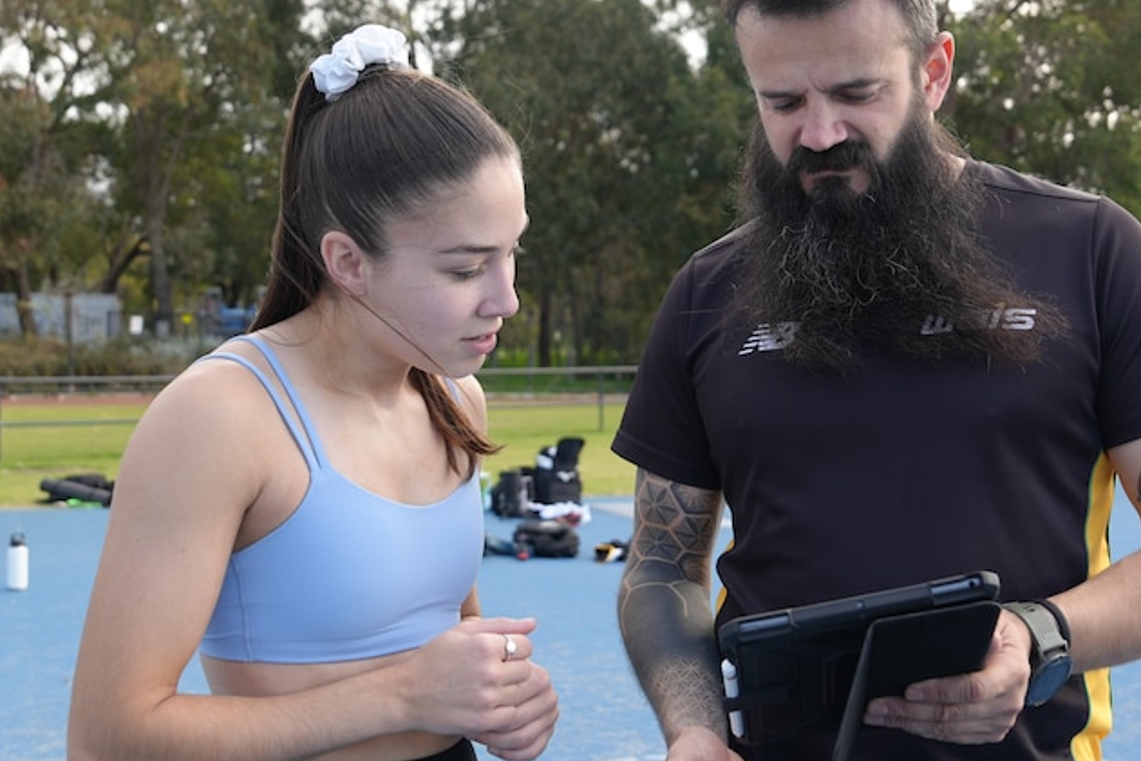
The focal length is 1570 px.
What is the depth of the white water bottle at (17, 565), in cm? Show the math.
Opposite edges: (18, 531), (18, 592)
Actual size ≈ 38.9 cm
Size in the image = 592 − 531 = 61 px
Distance = focal length × actual size / size in the image = 1570 × 38.9 / 61 = 1001.2 cm
